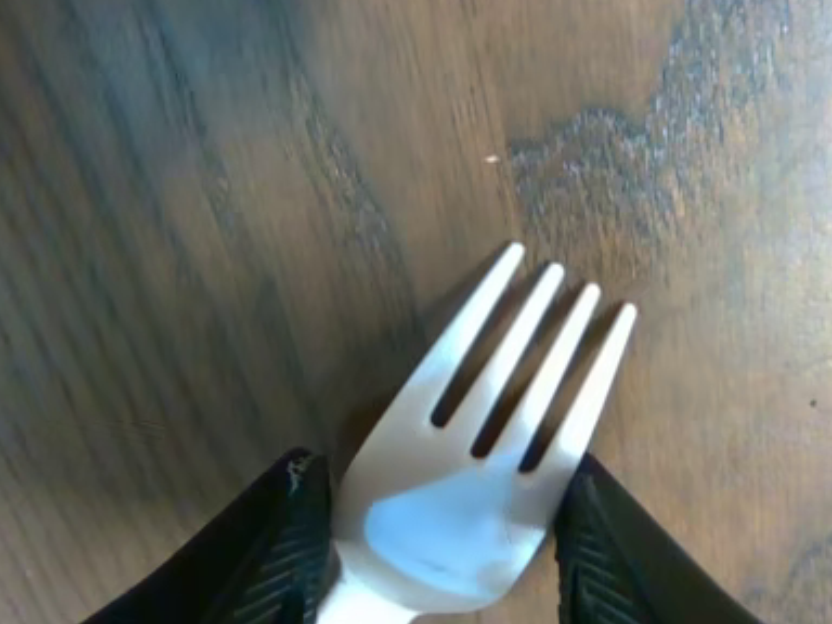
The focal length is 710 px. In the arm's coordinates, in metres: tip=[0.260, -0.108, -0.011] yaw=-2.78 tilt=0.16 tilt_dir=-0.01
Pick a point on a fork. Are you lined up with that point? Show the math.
Fork: pixel (438, 512)
Where the gripper would land: (434, 510)
Offset right in the image ≈ 0.001 m
Offset up in the image ≈ 0.003 m
Image right, in the arm's axes = (cos(yaw), sin(yaw)) = (cos(-2.78), sin(-2.78)) = (-0.935, -0.354)
Image up, in the arm's axes = (-sin(yaw), cos(yaw)) = (0.354, -0.935)
Move = offset right * image right + offset up * image up = 0.001 * (-0.935, -0.354) + 0.003 * (0.354, -0.935) = (0.000, -0.003) m
Goal = tip + move = (0.260, -0.108) + (0.000, -0.003) = (0.260, -0.111) m
Length of the move = sqrt(0.000^2 + (-0.003)^2) = 0.003 m
Lined up (within 0.02 m)? 0.003 < 0.02, so yes
